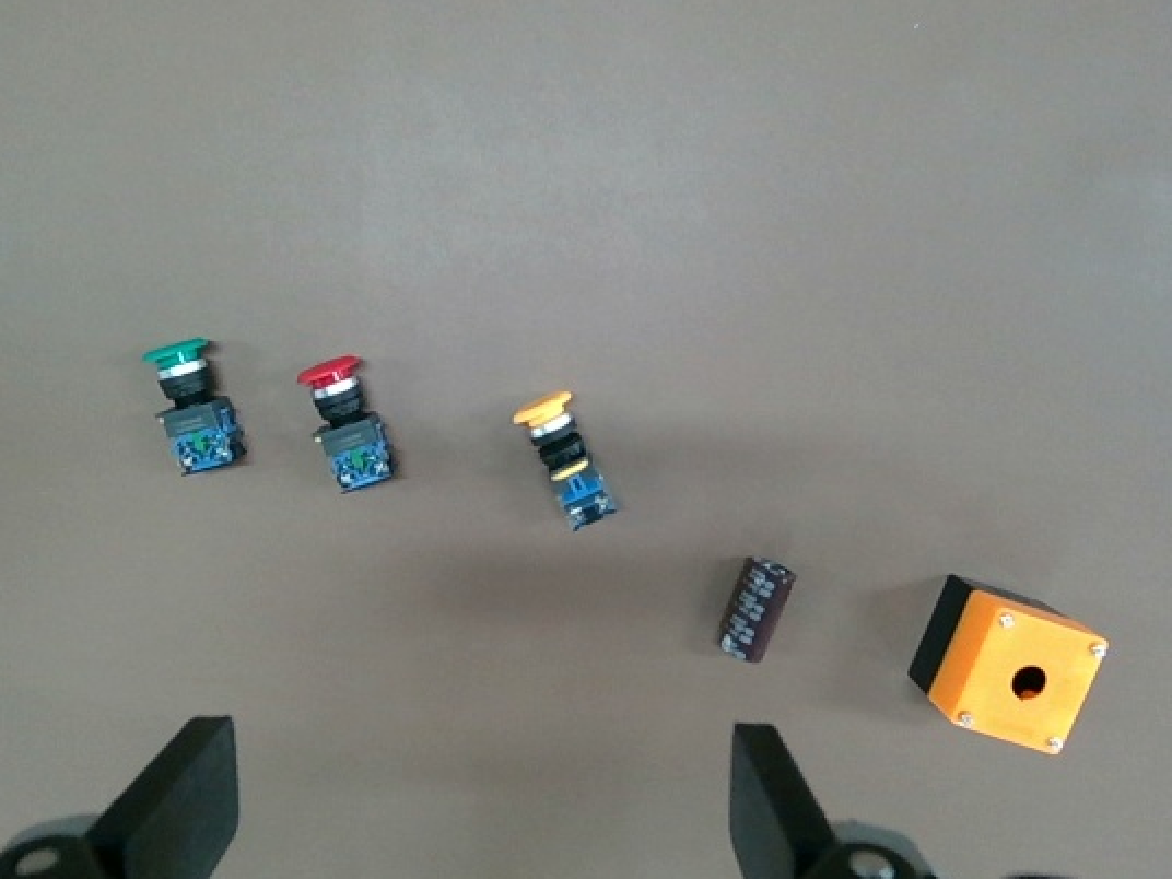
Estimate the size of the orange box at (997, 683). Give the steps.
Real size ≈ 8.4 cm
Edges: (977, 731), (1032, 602)
Apparent size = √((1032 - 977)² + (731 - 602)²) = 140 px
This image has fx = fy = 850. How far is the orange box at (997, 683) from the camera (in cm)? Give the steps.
Distance from the camera = focal length · real size / apparent size = 850 · 8.4 / 140 = 51.0 cm
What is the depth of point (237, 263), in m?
0.52
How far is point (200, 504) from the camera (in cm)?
54.3
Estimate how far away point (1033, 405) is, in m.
0.53
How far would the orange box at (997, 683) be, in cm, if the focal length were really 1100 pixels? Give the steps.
Distance from the camera = focal length · real size / apparent size = 1100 · 8.4 / 140 = 66.0 cm
